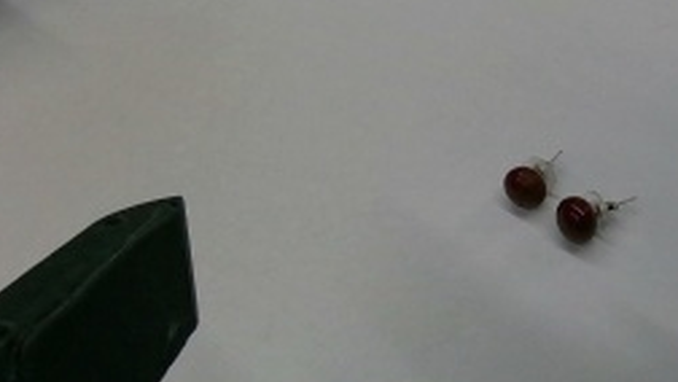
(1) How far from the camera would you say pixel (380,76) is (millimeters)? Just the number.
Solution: 199
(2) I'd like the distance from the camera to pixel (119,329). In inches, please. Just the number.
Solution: 2.8
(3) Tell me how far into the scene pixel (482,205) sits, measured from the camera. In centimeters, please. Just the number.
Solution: 15.3
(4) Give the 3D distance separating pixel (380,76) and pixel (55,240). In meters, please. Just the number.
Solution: 0.117
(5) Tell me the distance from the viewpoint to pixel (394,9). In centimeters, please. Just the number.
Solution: 22.1
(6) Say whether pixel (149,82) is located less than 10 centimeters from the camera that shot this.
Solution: no
